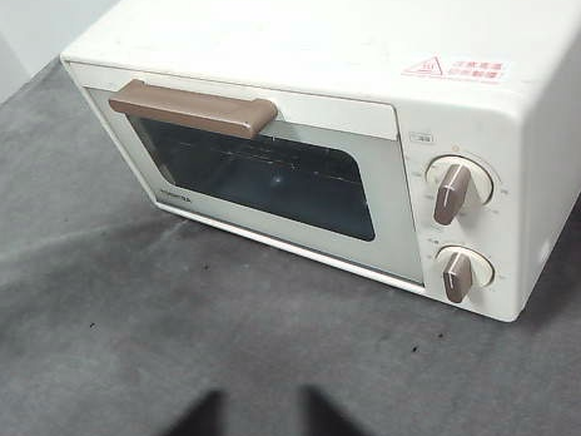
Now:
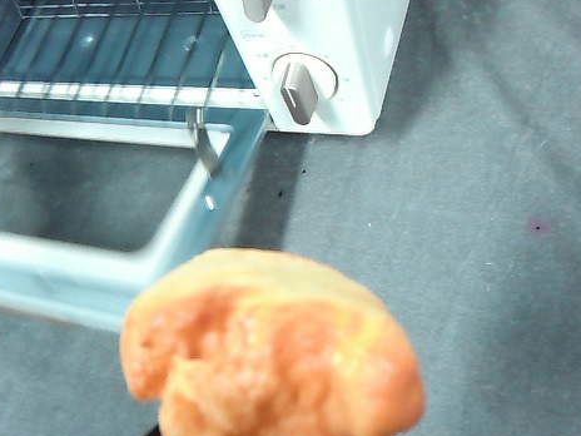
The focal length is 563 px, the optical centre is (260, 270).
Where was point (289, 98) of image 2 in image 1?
[449, 280]
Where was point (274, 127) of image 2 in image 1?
[422, 292]
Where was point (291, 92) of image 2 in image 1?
[452, 276]
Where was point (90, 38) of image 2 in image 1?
[280, 178]
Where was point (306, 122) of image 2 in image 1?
[458, 301]
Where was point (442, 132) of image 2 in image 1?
[578, 336]
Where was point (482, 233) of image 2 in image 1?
out of view
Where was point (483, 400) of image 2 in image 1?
out of view
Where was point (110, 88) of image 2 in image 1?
[290, 225]
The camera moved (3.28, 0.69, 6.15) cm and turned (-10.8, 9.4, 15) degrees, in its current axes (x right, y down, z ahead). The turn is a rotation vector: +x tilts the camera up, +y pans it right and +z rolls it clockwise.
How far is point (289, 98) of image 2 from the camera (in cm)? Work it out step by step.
In image 1: (449, 280)
Lens distortion: small
With the camera's turn undone = (449, 280) rotated by (10.8, -9.4, -15) degrees = (337, 139)
Shift in x = 337 - 289 = 48 px
Pixels from centre = 337 - 260 = 77 px
Depth = (focal length * move right - pixels from centre * move ahead) / shift = (563 * 3.28 - 77 * 6.15) / 48 = (1846.64 - 473.55) / 48 = 1373.09 / 48 = 28.6 cm
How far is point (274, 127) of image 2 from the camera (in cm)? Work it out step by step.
In image 1: (422, 292)
Lens distortion: small
With the camera's turn undone = (422, 292) rotated by (10.8, -9.4, -15) degrees = (315, 157)
Shift in x = 315 - 274 = 41 px
Pixels from centre = 315 - 260 = 55 px
Depth = (focal length * move right - pixels from centre * move ahead) / shift = (563 * 3.28 - 55 * 6.15) / 41 = (1846.64 - 338.25) / 41 = 1508.39 / 41 = 36.8 cm
